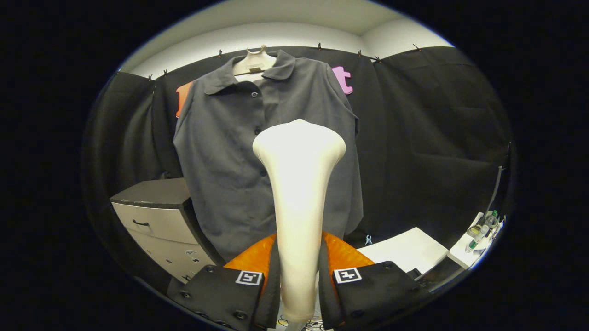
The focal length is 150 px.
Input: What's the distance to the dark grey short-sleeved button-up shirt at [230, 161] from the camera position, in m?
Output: Approx. 0.321 m
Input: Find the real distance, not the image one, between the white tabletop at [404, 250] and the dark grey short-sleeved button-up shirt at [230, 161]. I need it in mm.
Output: Approx. 931 mm
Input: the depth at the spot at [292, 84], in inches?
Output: Approx. 12.2 in
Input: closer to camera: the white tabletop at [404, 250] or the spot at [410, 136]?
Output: The white tabletop at [404, 250]
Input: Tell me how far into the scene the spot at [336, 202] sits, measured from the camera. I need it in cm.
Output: Approx. 35.7 cm
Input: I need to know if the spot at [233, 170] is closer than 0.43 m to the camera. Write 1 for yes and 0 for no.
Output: 1
